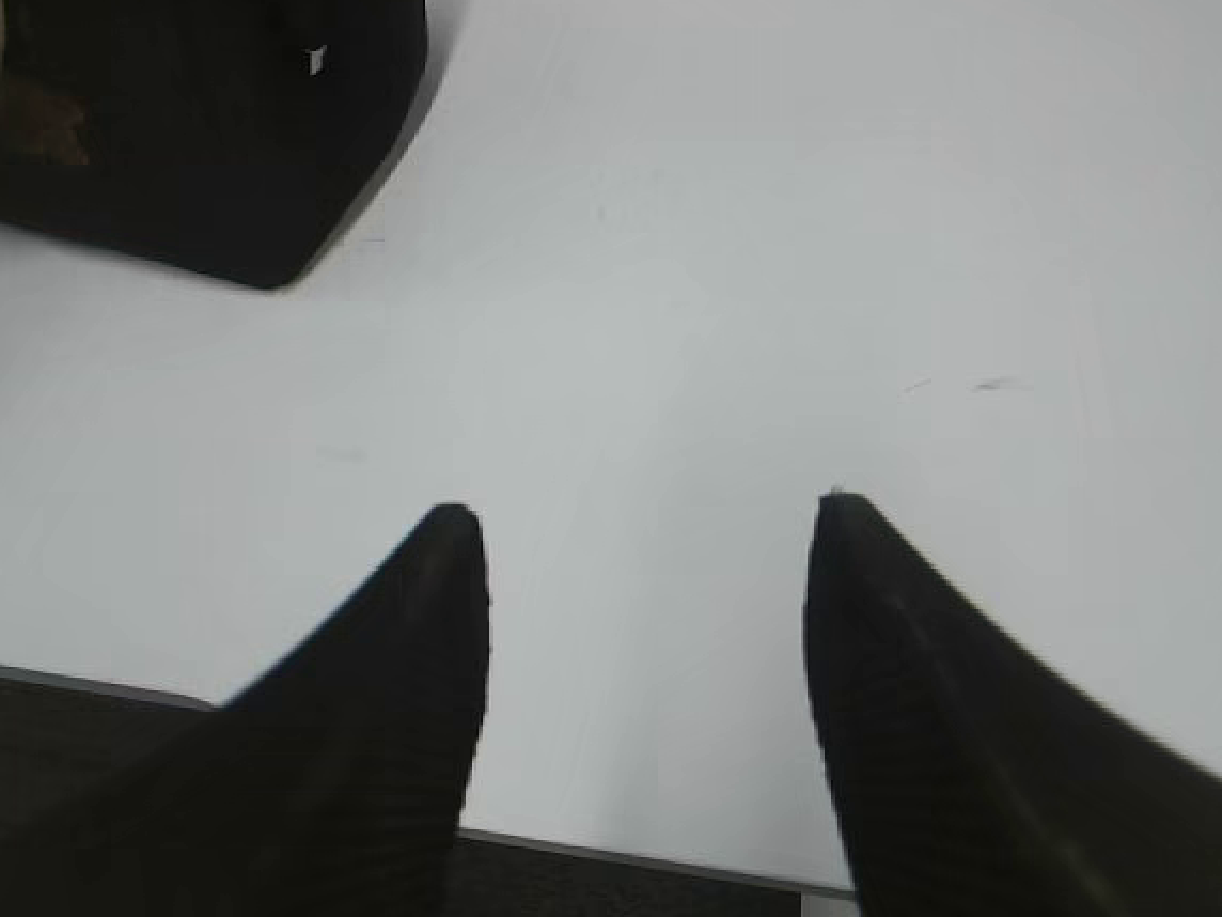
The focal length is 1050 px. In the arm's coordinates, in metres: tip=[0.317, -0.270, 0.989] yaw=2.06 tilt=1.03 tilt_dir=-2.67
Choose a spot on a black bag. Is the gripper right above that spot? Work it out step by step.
Black bag: at (212, 84)
Where the gripper would land: (624, 903)
Gap right in the image: about -0.152 m
Gap up in the image: about 0.261 m
Image right, in the arm's axes = (cos(yaw), sin(yaw)) = (cos(2.06), sin(2.06)) = (-0.470, 0.883)
Image up, in the arm's axes = (-sin(yaw), cos(yaw)) = (-0.883, -0.470)
Move = gap right * image right + gap up * image up = -0.152 * (-0.470, 0.883) + 0.261 * (-0.883, -0.470) = (-0.159, -0.257) m
New position = tip + move = (0.317, -0.270) + (-0.159, -0.257) = (0.158, -0.527) m
Length of the move = sqrt((-0.159)^2 + (-0.257)^2) = 0.302 m
Lined up (within 0.02 m)? 0.302 >= 0.02, so no
